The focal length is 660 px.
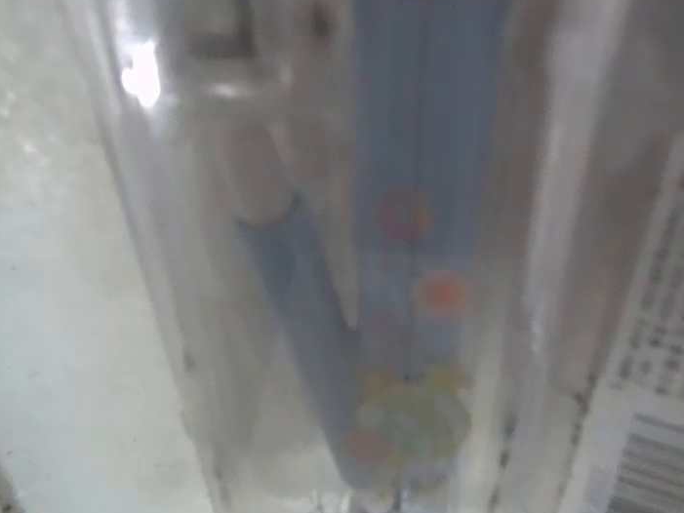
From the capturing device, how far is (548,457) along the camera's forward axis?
95 mm

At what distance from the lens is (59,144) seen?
0.090m

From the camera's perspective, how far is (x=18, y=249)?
0.102m

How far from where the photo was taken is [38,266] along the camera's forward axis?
0.103m
